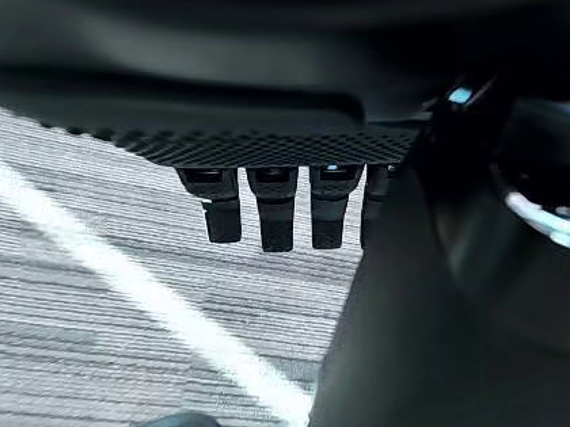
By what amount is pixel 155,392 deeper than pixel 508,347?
Around 41.2 cm
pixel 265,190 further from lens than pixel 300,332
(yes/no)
No
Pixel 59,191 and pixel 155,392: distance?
Around 26.4 cm
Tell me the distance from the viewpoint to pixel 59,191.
Around 51.0 cm
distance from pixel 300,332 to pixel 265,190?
Around 41.0 cm
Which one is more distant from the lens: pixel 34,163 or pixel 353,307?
Pixel 34,163
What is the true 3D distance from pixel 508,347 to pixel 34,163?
Around 57.6 cm
